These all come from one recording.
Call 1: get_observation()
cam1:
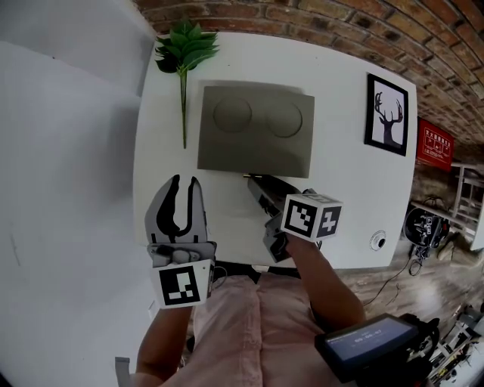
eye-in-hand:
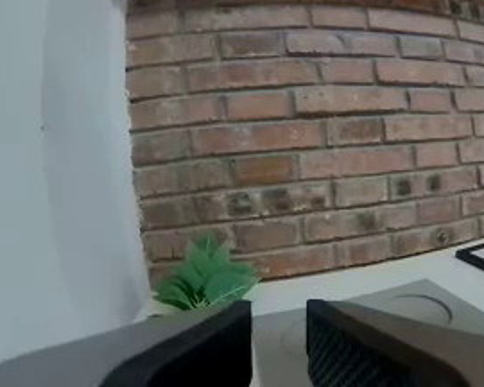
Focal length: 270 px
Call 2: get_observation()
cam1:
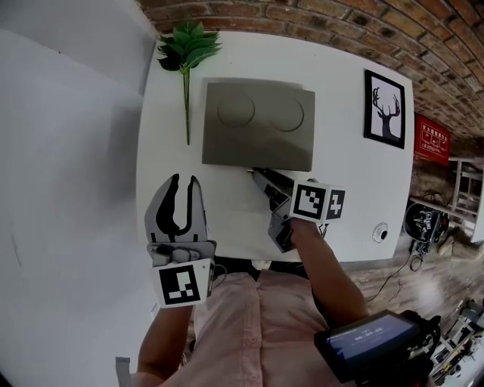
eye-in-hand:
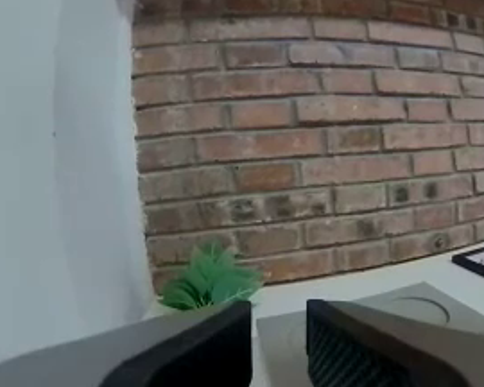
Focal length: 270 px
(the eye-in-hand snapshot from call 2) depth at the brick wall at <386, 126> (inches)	19.0
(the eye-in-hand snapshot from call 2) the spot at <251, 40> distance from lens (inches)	18.4
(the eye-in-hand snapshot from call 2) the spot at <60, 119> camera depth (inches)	11.6
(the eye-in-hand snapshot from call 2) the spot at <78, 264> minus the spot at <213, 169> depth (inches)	-6.7
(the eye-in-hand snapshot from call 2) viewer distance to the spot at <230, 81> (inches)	18.5
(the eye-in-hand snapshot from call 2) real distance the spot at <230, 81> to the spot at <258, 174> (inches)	7.1
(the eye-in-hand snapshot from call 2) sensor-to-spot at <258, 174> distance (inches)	19.1
